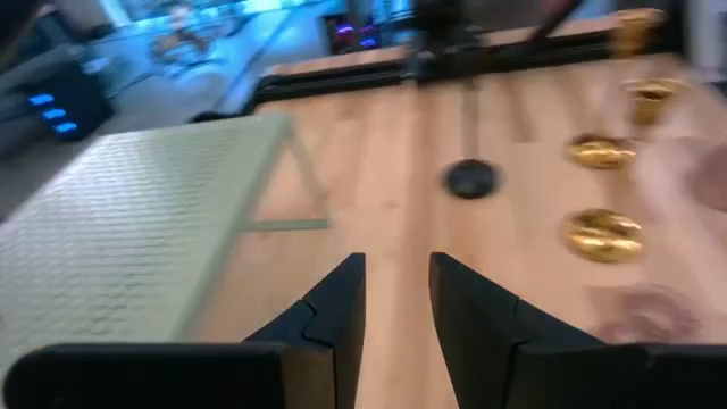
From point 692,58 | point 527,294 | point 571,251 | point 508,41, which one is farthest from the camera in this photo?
point 508,41

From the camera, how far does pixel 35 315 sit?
23.8 cm

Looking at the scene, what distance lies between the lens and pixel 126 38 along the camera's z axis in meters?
4.420

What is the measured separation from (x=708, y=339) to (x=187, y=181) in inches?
17.39

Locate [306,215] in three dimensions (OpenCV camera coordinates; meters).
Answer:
(-0.080, 0.009, 0.490)

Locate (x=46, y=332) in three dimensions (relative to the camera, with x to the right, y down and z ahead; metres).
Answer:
(-0.199, 0.077, 0.226)

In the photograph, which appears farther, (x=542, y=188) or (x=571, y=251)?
(x=542, y=188)

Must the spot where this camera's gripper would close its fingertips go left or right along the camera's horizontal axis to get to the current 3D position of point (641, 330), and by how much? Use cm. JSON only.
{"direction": "right", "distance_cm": 21.7}

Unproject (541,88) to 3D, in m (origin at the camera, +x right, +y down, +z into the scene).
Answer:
(0.289, -0.199, 0.602)

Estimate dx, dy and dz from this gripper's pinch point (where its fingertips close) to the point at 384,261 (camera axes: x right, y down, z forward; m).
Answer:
(0.010, 0.039, 0.296)

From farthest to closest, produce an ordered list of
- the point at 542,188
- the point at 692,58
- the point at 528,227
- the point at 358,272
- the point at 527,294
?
the point at 692,58
the point at 542,188
the point at 528,227
the point at 527,294
the point at 358,272

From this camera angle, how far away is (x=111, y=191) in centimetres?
33.2

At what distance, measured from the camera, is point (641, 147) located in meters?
0.455

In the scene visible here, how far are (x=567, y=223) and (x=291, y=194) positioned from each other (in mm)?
352

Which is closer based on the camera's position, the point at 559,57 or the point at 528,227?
the point at 528,227

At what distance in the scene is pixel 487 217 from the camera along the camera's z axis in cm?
42.2

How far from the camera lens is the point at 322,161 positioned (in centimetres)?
57.4

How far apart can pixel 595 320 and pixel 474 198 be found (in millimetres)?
185

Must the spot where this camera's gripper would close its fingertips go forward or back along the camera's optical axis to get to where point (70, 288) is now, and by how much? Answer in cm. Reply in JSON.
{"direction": "forward", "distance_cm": 14.1}

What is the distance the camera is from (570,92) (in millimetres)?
572

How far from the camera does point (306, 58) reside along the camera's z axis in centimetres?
339.0

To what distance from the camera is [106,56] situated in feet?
14.291

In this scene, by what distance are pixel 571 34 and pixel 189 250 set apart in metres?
0.748

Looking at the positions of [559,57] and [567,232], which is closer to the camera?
[567,232]

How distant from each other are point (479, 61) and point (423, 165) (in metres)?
0.287

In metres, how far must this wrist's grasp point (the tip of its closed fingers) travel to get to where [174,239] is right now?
0.215

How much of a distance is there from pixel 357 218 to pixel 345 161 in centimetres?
12.9
